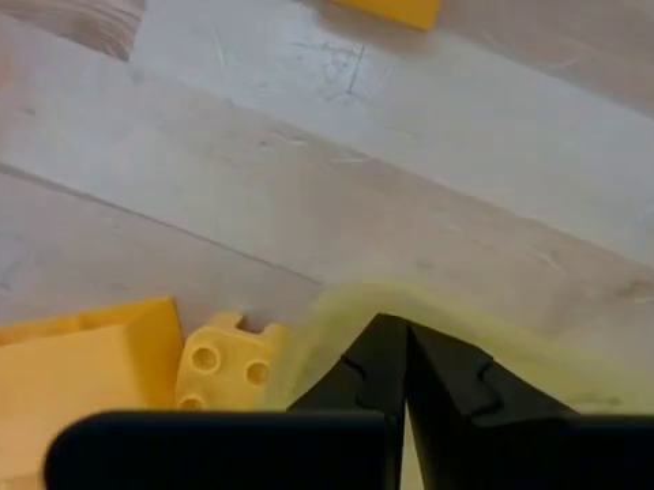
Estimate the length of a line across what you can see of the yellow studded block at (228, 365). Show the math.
True size ≈ 2.5 cm
Endpoints: (183, 354), (269, 375)
Size in the image = √((269 − 183)² + (375 − 354)²) = 89 px
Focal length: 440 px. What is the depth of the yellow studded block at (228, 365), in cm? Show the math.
Distance = focal length × true size ÷ size in the image = 440 × 2.5 ÷ 89 = 12.4 cm
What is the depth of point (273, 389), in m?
0.133
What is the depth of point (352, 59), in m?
0.137
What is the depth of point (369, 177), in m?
0.143
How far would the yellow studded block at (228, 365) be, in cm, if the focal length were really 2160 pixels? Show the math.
Distance = focal length × true size ÷ size in the image = 2160 × 2.5 ÷ 89 = 60.7 cm
